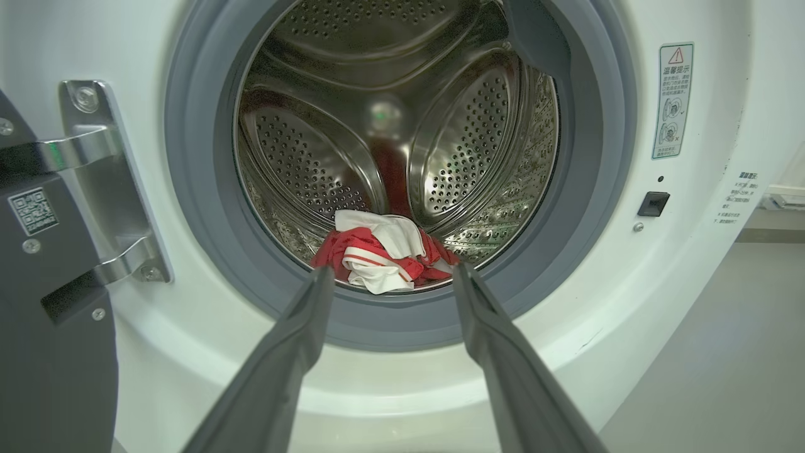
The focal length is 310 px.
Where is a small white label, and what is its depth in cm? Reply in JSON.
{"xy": [675, 52], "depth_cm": 18.4}
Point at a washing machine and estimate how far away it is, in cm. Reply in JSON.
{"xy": [568, 128], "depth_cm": 24.5}
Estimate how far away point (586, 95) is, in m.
0.205
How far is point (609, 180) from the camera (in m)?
0.221
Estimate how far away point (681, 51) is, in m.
0.184
